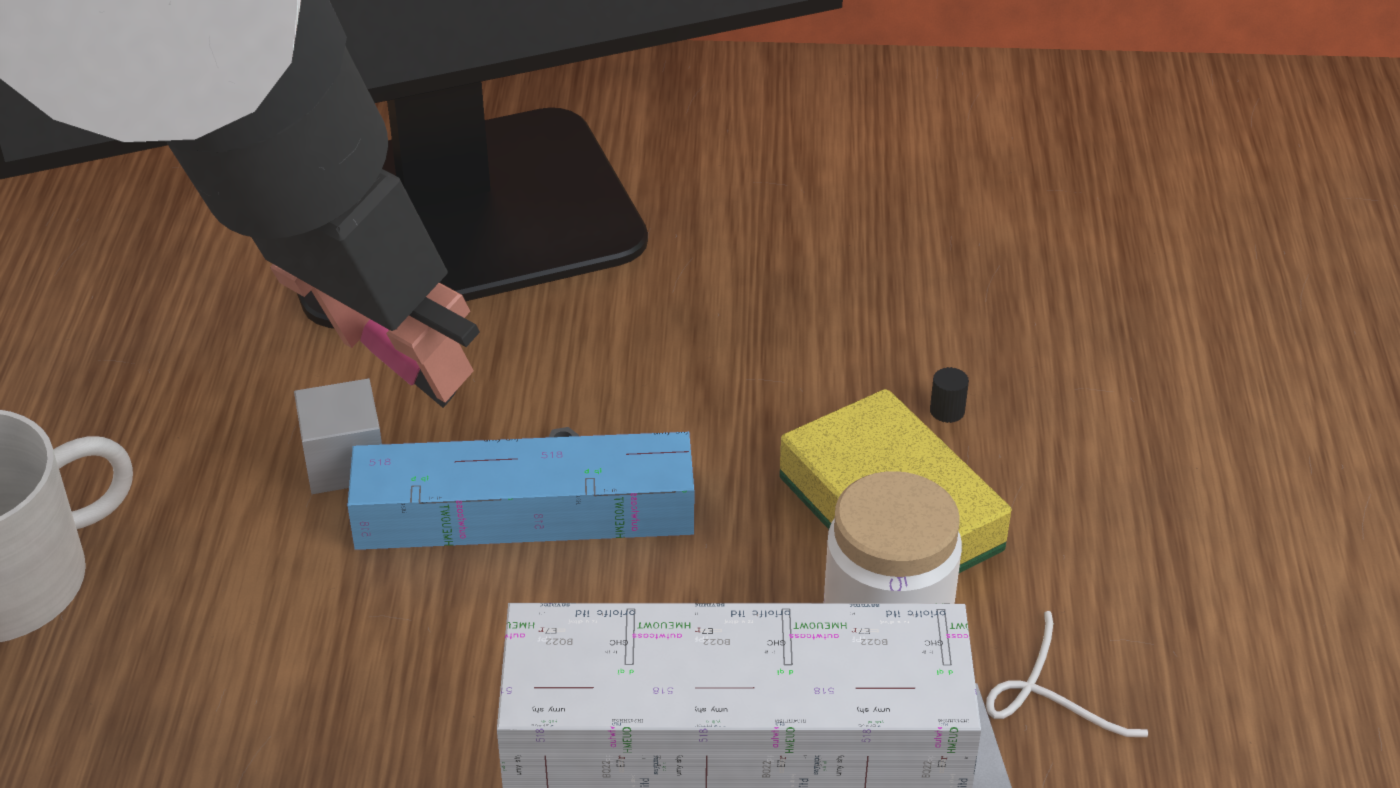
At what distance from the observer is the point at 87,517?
3.559 ft

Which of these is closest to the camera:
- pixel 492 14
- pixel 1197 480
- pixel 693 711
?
pixel 693 711

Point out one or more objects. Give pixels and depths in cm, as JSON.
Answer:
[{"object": "mug", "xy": [45, 521], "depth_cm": 102.9}]

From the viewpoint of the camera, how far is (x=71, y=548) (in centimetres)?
106.2

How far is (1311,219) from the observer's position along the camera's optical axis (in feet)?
4.307

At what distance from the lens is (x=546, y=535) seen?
1.099 meters

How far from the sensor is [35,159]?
46.15 inches

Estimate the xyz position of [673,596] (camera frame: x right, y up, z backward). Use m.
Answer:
(-0.014, -0.106, -1.075)

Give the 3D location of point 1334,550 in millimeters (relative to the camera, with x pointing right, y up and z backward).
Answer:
(341, -84, -1100)

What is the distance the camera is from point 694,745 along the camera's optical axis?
2.470ft

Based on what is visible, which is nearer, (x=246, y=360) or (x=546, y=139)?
(x=246, y=360)

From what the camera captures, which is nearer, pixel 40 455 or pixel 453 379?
pixel 453 379

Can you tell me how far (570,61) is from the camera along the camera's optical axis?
126.1 centimetres

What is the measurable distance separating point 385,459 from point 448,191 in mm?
263

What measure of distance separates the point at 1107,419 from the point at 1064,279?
0.414 feet

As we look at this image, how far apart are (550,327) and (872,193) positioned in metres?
0.242

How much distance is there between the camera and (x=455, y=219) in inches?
50.94

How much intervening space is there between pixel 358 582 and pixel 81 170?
1.404 feet
